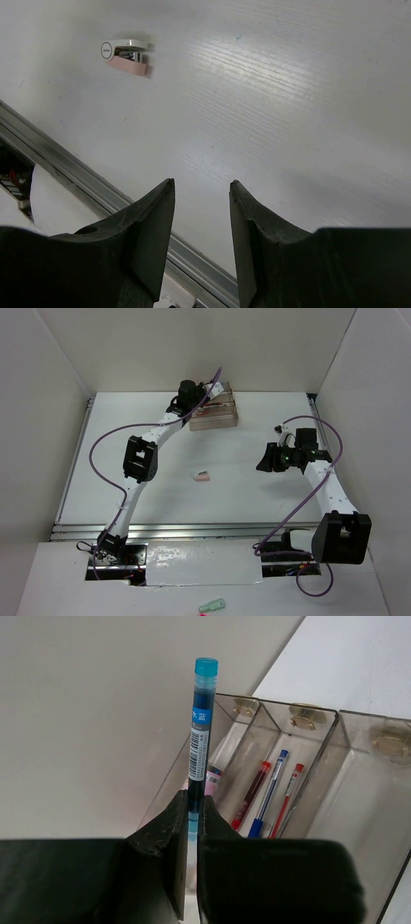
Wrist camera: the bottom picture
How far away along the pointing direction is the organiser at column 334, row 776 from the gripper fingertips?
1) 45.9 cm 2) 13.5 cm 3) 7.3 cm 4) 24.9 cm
3)
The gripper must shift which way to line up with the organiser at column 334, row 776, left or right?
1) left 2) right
2)
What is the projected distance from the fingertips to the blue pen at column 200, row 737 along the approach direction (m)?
0.008 m
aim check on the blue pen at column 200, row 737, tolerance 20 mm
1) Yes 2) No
2)
